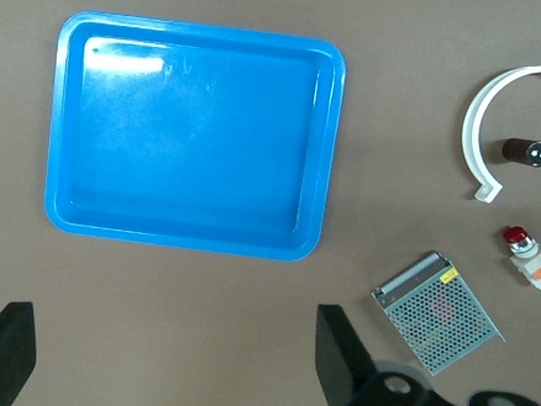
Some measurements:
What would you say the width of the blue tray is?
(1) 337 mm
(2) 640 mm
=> (1) 337 mm
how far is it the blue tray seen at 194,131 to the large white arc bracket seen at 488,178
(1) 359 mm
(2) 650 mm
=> (1) 359 mm
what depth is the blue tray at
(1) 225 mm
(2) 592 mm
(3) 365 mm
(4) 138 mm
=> (2) 592 mm
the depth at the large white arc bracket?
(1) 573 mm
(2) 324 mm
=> (1) 573 mm
